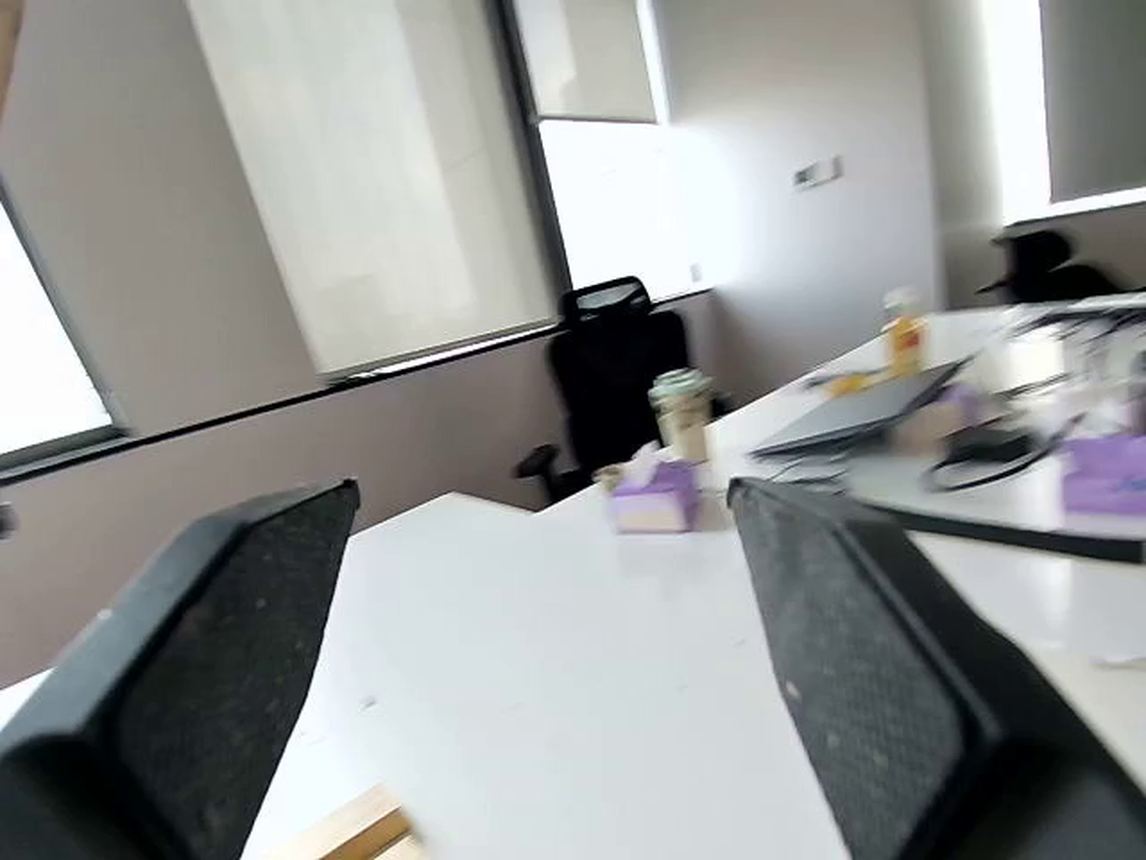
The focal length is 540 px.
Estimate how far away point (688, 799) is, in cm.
34.4
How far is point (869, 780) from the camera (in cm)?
6.2
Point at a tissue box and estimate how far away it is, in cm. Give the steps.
Location: (663, 506)
Edge pixels: (611, 497), (699, 497)
Size in the image = 699 - 611 = 88 px
True size ≈ 11.4 cm
Distance = focal length · true size / size in the image = 540 · 11.4 / 88 = 70.0 cm
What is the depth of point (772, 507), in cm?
8.6
